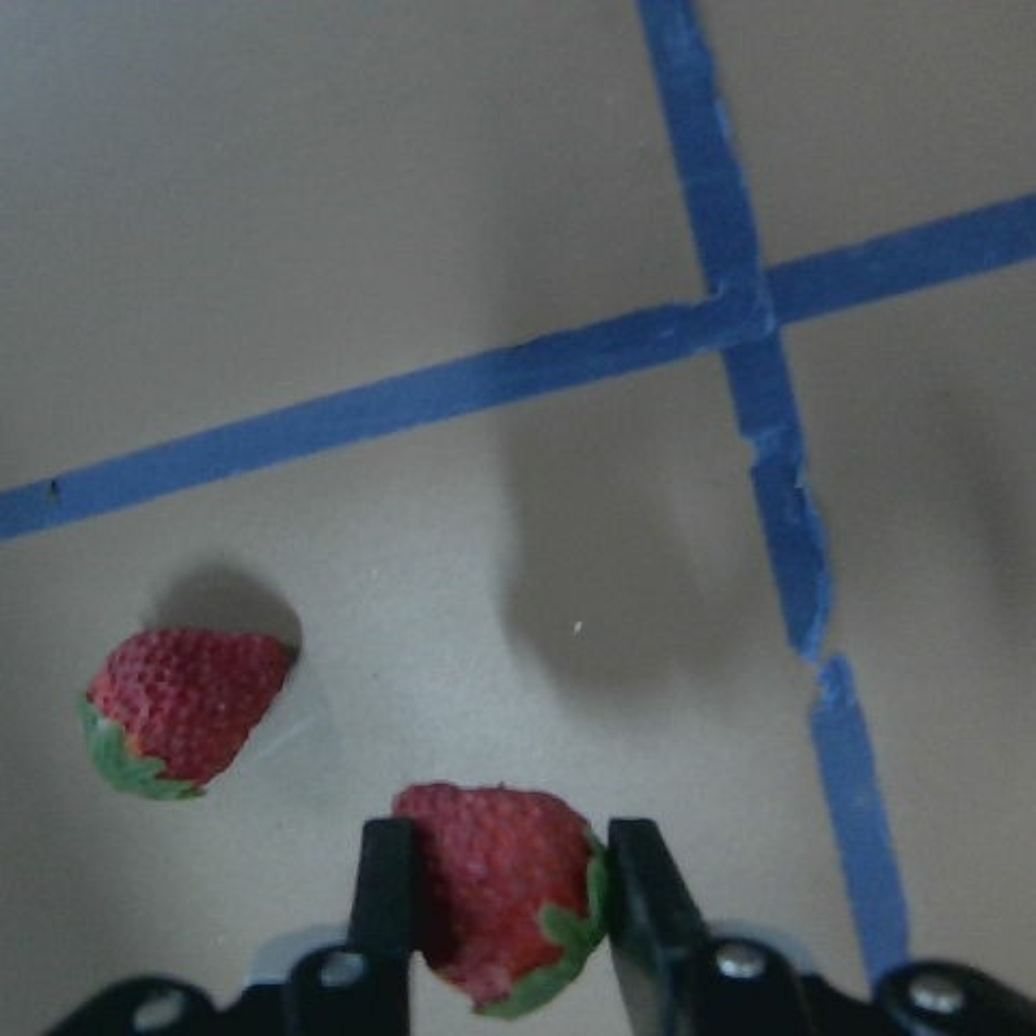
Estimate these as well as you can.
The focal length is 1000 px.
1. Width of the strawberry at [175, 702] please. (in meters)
0.030 m
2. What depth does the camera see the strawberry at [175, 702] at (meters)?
0.181 m
